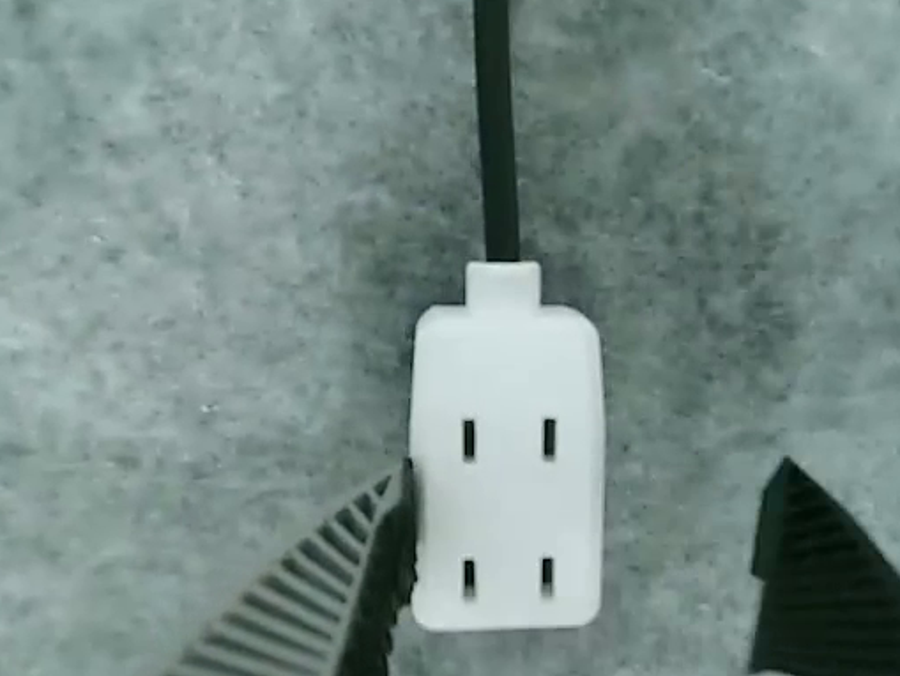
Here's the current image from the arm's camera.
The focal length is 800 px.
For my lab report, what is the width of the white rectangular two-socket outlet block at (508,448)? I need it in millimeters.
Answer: Somewhere near 30 mm.
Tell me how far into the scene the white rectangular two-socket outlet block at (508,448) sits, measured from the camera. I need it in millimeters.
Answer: I'd estimate 120 mm.
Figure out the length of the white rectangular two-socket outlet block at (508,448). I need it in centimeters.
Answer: I'd say 5.6 cm.
